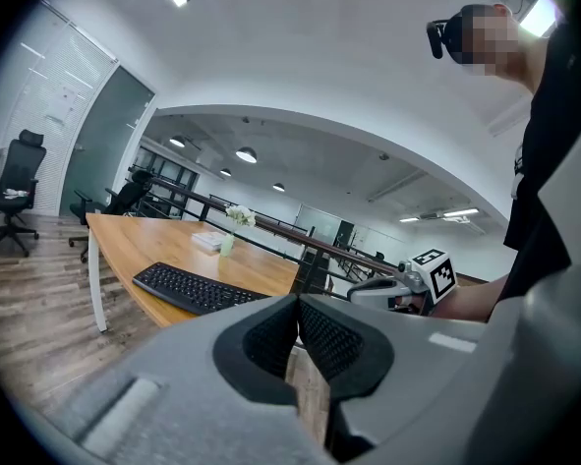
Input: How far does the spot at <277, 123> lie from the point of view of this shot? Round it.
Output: 129 in, roughly.
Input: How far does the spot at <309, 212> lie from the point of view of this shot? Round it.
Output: 249 in, roughly.
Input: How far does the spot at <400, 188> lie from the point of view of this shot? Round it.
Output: 152 in, roughly.
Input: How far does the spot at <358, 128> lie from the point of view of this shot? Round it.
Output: 46 in, roughly.
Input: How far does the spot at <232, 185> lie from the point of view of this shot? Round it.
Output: 261 in, roughly.
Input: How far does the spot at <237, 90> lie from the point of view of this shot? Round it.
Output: 54 in, roughly.
